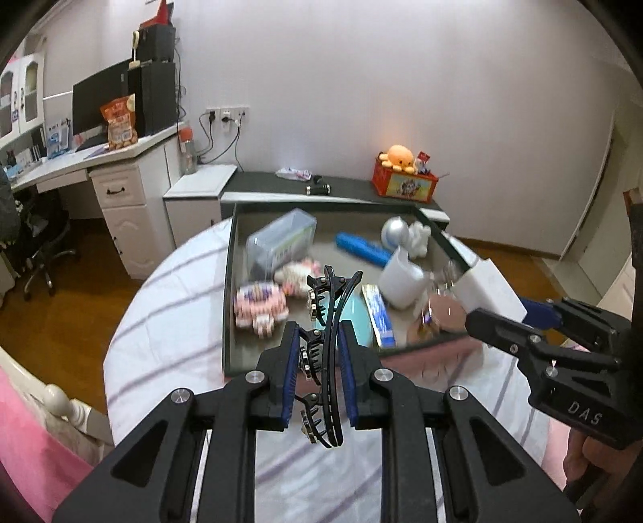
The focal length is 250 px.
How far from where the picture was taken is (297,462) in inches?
5.76

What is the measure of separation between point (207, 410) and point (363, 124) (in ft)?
4.694

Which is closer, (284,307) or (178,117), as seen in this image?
(284,307)

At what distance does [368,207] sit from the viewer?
1.178 ft

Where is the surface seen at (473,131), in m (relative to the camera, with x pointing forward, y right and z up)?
(1.187, 1.014, 0.858)

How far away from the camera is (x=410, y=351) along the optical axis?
180 millimetres

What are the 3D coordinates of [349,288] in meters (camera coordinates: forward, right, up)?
(0.138, 0.019, -0.013)

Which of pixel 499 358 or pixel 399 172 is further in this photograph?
pixel 399 172

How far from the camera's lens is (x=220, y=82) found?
3.194 ft

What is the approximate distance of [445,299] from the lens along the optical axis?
0.720ft

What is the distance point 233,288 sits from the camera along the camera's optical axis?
234 millimetres

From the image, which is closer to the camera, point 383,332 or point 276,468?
point 276,468

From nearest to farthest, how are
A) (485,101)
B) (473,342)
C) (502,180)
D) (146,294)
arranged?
(473,342), (146,294), (485,101), (502,180)

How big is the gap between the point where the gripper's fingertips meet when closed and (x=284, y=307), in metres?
0.106

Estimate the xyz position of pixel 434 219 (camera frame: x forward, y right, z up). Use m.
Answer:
(1.176, 0.618, 0.234)

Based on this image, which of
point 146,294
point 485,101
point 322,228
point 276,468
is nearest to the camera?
point 276,468

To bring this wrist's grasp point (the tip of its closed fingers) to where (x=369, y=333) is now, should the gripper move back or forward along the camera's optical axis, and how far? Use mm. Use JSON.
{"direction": "forward", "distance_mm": 77}

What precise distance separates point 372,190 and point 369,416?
136.1 cm

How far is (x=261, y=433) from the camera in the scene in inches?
6.36

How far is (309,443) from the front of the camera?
0.525 ft

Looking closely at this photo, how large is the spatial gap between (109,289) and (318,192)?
50.40 inches

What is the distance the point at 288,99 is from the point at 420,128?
0.773 meters

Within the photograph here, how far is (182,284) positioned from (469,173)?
1.785 metres

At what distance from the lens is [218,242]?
1.093 ft

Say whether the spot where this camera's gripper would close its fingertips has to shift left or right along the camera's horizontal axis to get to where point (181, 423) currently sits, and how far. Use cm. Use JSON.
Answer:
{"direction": "left", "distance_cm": 3.8}

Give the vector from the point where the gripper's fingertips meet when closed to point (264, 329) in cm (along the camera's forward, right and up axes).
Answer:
(8.5, -4.6, -2.3)

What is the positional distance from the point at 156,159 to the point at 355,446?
1217 millimetres
